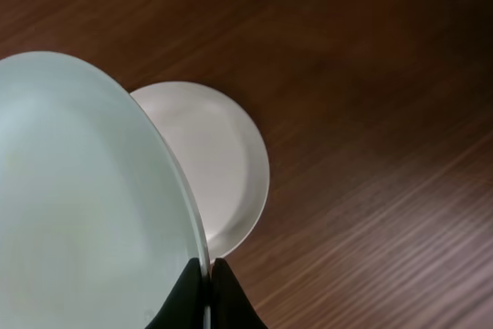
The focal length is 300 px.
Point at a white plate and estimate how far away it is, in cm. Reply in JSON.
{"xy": [206, 128], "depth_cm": 30.7}
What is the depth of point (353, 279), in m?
0.308
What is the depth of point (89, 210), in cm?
13.9
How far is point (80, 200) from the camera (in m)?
0.140
